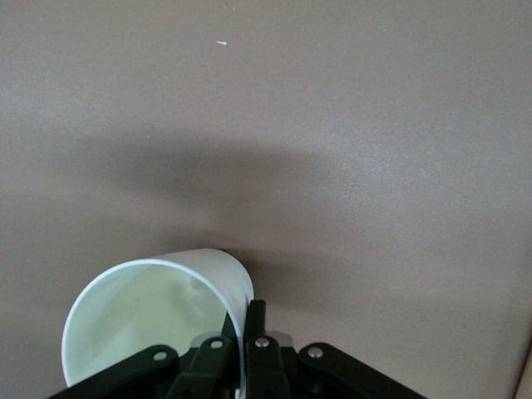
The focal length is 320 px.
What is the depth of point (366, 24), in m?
0.18
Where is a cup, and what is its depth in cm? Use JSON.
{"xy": [172, 298], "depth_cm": 20.4}
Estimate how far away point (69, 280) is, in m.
0.21
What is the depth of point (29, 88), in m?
0.20
